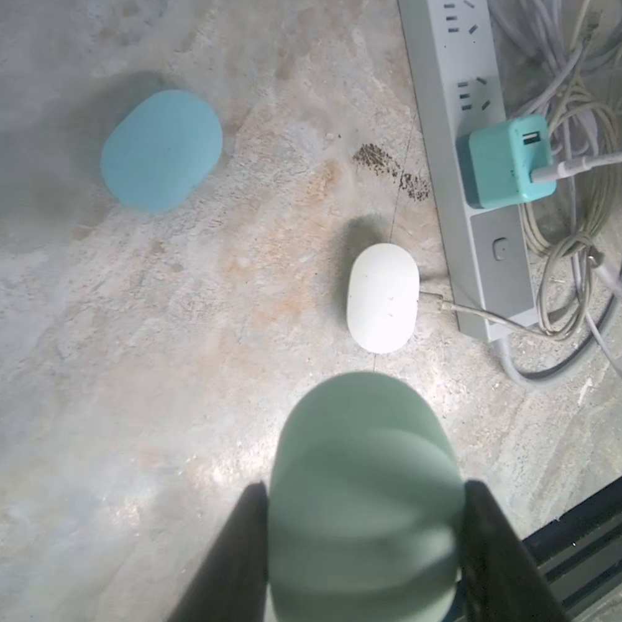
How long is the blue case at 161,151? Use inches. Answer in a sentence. The longest side of the blue case at 161,151 is approximately 2.3 inches.
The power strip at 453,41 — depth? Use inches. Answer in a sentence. The power strip at 453,41 appears at a camera distance of 9.7 inches.
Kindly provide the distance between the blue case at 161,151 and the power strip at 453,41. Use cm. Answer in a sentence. Measured in 3D, the distance from the blue case at 161,151 to the power strip at 453,41 is 17.4 centimeters.
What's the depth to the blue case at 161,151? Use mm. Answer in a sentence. The blue case at 161,151 lies at roughly 198 millimeters from the camera.
